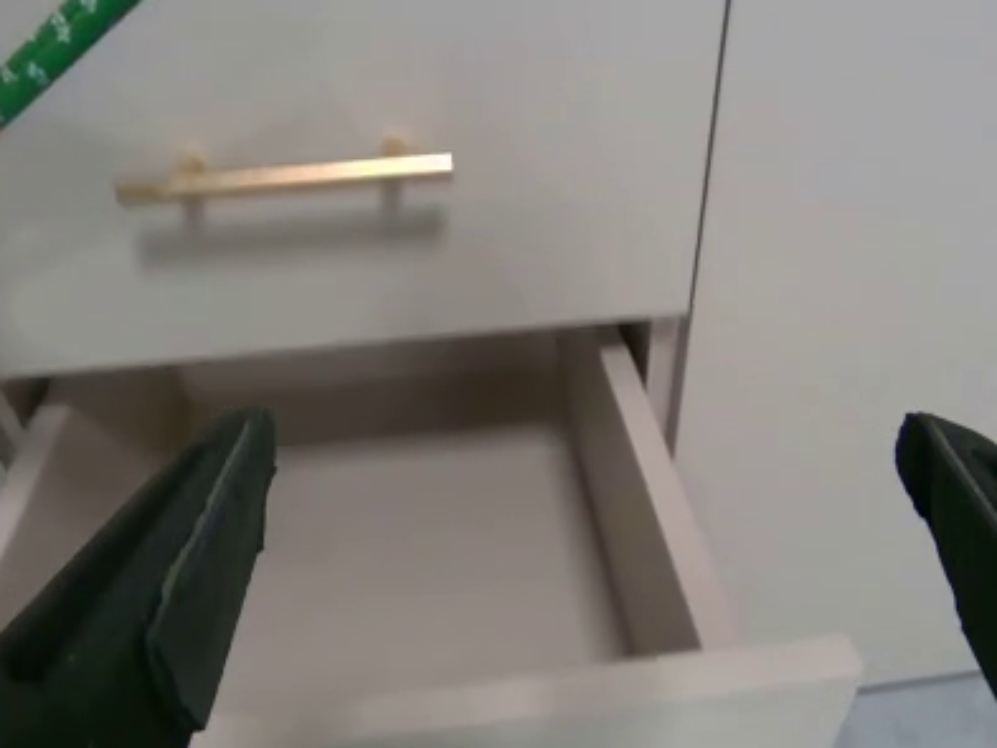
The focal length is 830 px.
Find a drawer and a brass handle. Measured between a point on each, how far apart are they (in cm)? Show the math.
Drawer: at (59, 282), depth ≈ 38.9 cm
Brass handle: at (194, 186), depth ≈ 34.6 cm
Gap across the image ≈ 8.8 cm
Depth gap = 38.9 − 34.6 = 4.3 cm
Distance = √(gap across the image² + depth gap²) = √(8.8² + 4.3²) = 9.8 cm
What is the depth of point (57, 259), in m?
0.38
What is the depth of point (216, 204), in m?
0.37
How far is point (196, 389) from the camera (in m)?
0.63
